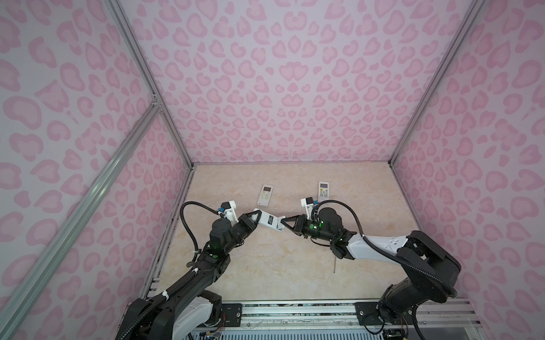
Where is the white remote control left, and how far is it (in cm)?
(265, 194), 106.8 cm
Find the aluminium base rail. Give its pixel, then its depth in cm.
(286, 315), 75.9 cm
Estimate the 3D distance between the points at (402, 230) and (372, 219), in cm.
13.3
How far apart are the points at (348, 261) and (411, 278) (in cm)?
41.6
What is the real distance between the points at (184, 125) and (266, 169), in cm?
47.2
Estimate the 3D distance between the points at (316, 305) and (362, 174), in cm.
72.3
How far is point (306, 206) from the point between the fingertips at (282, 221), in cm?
11.0
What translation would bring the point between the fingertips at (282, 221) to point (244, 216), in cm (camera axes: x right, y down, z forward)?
-13.1, -3.2, -7.6
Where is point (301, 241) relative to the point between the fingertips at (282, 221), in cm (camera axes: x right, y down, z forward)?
8.8, 11.2, 11.6
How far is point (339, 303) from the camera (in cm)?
78.4
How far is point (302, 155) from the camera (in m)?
1.23
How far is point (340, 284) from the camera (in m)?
0.82
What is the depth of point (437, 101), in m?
0.92
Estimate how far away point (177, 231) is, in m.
0.96
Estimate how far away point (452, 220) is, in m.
0.86
